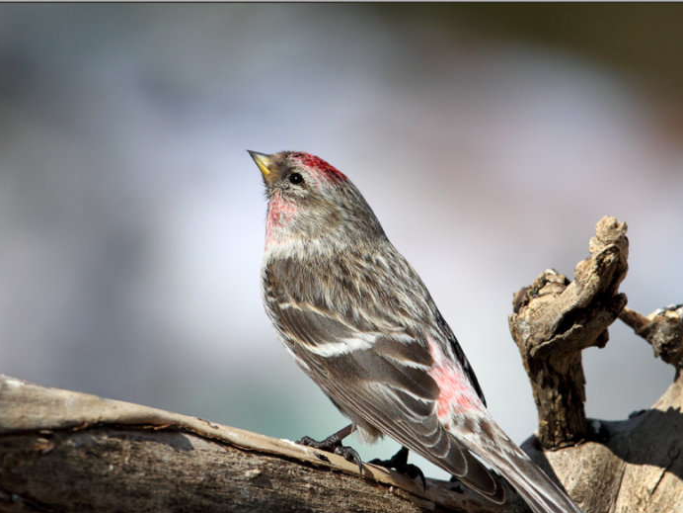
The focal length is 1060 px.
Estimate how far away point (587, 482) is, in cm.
26.0
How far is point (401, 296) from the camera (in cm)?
28.8
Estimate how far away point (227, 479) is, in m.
0.216
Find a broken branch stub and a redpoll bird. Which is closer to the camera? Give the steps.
Broken branch stub: pixel (569, 331), depth: about 24.5 cm
Redpoll bird: pixel (382, 338), depth: about 26.9 cm
Comparison: 24.5 < 26.9
Answer: broken branch stub
